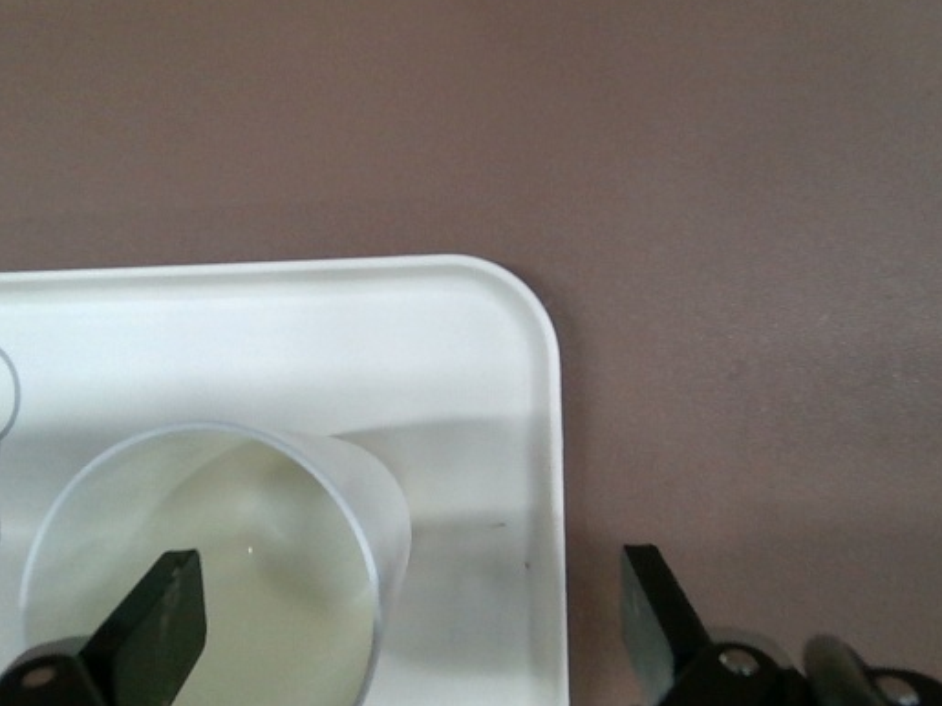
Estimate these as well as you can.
how far ahead of the gripper tips is the tray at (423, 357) along its axis
(in centimetres) Reply in plain English. Answer: About 6.0 centimetres, forward only.
Seen from my wrist camera, is the tray above or below my line, and how far? (in centimetres) Reply in plain English. Answer: Estimate: 3.6 centimetres up.
